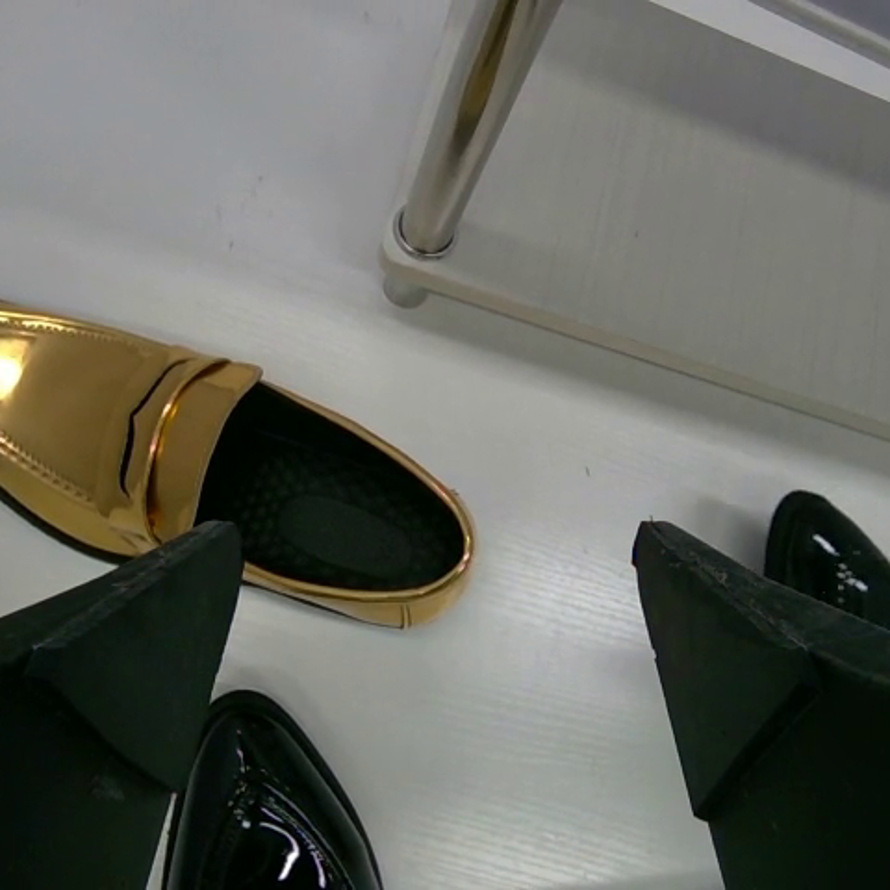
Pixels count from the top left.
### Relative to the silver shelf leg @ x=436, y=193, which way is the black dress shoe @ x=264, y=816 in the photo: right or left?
Left.

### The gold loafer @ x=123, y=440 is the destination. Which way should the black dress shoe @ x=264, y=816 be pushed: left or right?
Left.

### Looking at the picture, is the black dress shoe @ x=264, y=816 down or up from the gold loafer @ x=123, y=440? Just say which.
Down.

